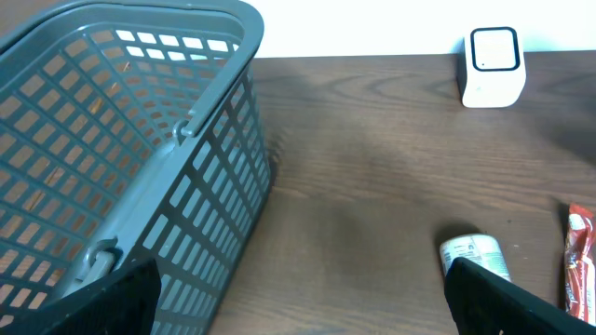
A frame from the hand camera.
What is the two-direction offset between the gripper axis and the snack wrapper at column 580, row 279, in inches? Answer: 13.2 right, 8.1 down
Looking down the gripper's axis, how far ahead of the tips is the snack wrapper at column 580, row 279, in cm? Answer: 19.3
